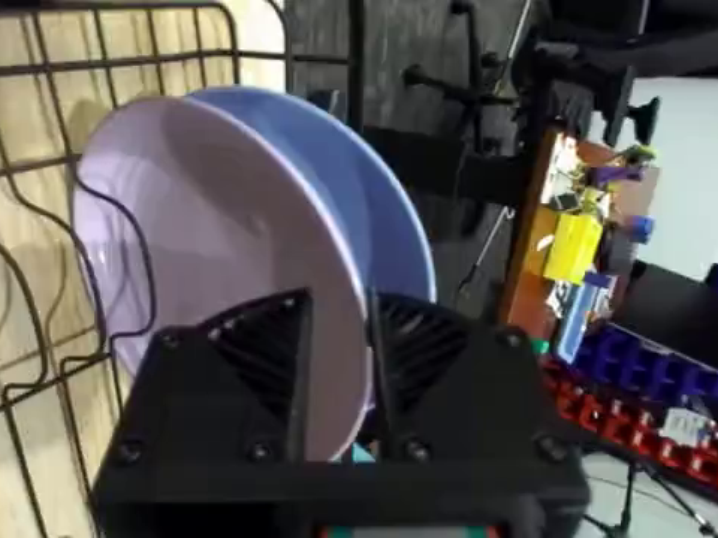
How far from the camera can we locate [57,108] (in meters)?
0.252

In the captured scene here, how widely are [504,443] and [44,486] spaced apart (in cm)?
29.3

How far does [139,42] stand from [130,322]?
144 millimetres

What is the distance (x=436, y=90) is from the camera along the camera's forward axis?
90.30 inches

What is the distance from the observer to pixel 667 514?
192.5 cm

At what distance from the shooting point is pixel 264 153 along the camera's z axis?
0.192 metres

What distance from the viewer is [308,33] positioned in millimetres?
1624

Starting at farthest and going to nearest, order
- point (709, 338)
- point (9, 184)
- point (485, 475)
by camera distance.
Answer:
point (709, 338) → point (9, 184) → point (485, 475)

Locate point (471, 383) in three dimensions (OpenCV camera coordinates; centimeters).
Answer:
(2.8, 2.8, 13.8)

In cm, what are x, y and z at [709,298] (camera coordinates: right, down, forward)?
(138.3, 11.5, 222.7)

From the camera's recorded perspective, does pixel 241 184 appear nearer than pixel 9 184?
Yes

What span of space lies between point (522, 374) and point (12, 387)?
0.823 ft

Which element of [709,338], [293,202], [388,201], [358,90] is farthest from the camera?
[709,338]

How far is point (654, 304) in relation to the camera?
214.2cm

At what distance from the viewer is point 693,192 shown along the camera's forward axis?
9.280ft

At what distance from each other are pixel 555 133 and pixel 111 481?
1222mm

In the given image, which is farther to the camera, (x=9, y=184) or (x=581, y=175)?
(x=581, y=175)

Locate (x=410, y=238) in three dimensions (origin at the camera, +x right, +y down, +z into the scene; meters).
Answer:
(0.021, -0.013, 0.225)

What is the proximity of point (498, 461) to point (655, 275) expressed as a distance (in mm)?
2558

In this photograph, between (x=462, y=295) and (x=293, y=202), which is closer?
(x=293, y=202)

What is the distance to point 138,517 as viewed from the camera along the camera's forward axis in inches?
4.39

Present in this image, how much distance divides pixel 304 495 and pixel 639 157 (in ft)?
4.258

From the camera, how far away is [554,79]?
5.616ft
